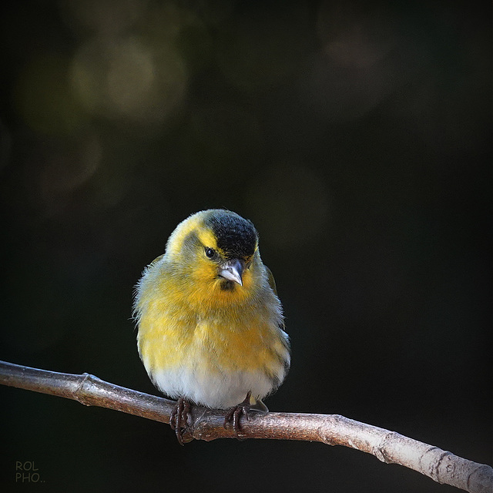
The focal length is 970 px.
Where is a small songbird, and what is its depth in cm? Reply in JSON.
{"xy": [212, 320], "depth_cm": 34.7}
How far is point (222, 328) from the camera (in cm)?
34.6
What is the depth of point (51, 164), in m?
0.351
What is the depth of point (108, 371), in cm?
35.9
